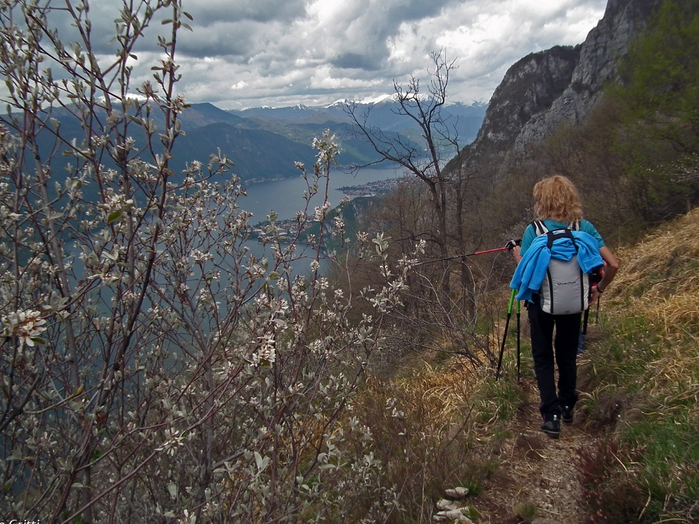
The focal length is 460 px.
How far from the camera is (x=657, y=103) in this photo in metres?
10.4

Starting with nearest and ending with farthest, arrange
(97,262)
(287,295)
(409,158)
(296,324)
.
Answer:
1. (97,262)
2. (296,324)
3. (287,295)
4. (409,158)

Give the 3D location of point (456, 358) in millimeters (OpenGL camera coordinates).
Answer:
(1633, -1466, -6940)

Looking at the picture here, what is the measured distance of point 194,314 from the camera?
2.93 meters

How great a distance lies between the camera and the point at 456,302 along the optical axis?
25.8 feet

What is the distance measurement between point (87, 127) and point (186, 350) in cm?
158

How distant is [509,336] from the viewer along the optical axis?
696cm

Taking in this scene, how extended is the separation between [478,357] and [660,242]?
161 inches

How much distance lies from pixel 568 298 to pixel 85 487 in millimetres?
3311

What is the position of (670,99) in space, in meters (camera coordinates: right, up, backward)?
(7.37, 3.74, -10.14)

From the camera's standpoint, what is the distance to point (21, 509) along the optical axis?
2197 mm

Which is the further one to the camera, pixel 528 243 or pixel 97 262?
pixel 528 243

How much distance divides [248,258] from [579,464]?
278cm

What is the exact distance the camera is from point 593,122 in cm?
2150

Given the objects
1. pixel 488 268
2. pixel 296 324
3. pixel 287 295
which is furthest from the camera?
pixel 488 268

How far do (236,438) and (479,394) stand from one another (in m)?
2.84

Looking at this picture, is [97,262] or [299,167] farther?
[299,167]

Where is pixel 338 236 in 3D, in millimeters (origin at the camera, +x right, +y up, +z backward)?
(-79, 193, -3447)

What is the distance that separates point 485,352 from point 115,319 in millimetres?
4877

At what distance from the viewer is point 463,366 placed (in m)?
6.28

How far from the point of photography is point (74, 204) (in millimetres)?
2211

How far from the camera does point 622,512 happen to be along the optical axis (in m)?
2.64

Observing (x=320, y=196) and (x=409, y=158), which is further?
(x=409, y=158)
